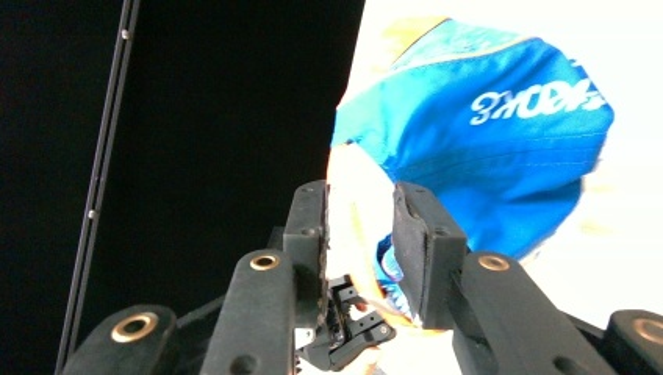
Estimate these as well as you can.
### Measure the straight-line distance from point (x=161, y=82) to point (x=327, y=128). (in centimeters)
~56.7 cm

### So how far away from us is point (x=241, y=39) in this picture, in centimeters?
I'd estimate 109.4 cm.

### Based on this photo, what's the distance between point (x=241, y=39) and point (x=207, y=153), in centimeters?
Somewhere around 38.6 cm.

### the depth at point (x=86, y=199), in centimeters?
Point (x=86, y=199) sits about 98.6 cm away.

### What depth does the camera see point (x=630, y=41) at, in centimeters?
Its depth is about 25.7 cm.

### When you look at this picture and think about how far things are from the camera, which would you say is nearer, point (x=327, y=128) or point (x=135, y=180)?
It's point (x=135, y=180).

